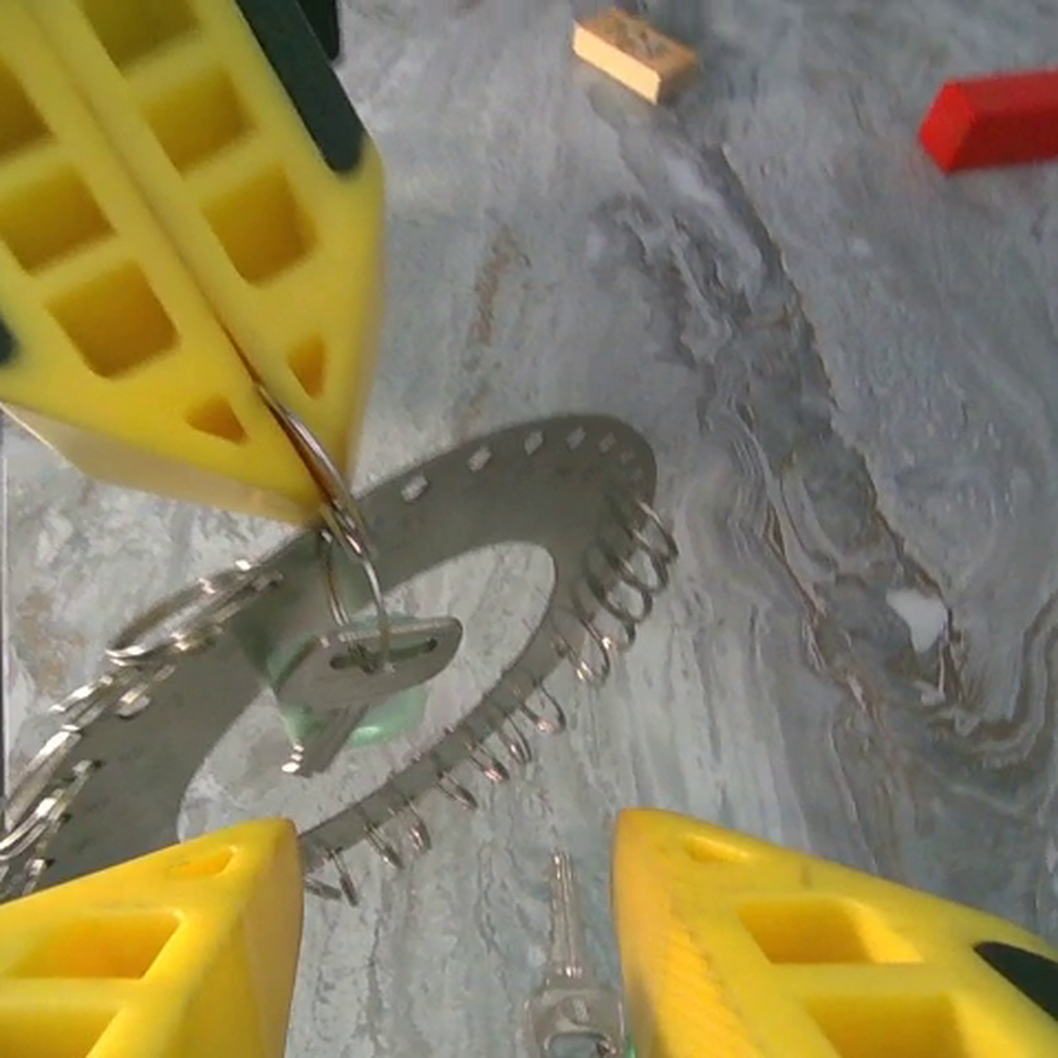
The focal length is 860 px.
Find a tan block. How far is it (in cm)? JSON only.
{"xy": [613, 42], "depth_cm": 43.3}
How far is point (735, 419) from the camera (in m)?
0.33
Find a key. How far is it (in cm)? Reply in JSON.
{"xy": [569, 1008], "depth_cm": 22.4}
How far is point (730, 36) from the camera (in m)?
0.46
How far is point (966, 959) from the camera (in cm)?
6.1
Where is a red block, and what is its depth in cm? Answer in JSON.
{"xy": [1006, 120], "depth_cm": 37.9}
